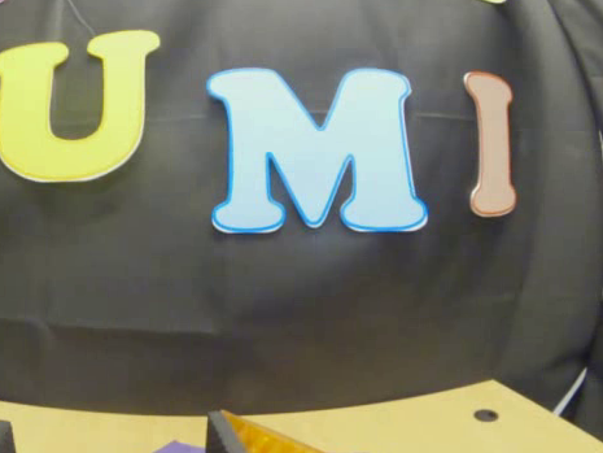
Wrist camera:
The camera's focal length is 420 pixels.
Please give distance of the spot at pixel (165,386) from the spot at pixel (34,164).
[1] 24 centimetres
[2] 117 centimetres
[3] 256 centimetres
[4] 53 centimetres
=> 4
Guess how far the spot at pixel (33,17) is from the lens.
[1] 38 centimetres
[2] 66 centimetres
=> 2
In this picture, how far from the camera is the spot at pixel (165,386)?
[1] 119 centimetres
[2] 67 centimetres
=> 2
What's the as-the-crow-flies distance from the spot at pixel (148,164) to the spot at pixel (33,17)?
[1] 35 centimetres
[2] 49 centimetres
[3] 70 centimetres
[4] 25 centimetres
=> 2
quick q: the spot at pixel (40,275) farther from cam than the spot at pixel (363,92)?
[1] No
[2] Yes
=> 1
In three-dimensional space, how far apart are the spot at pixel (319,100) and the spot at pixel (363,92)?
[1] 9 centimetres
[2] 15 centimetres
[3] 37 centimetres
[4] 23 centimetres
=> 1
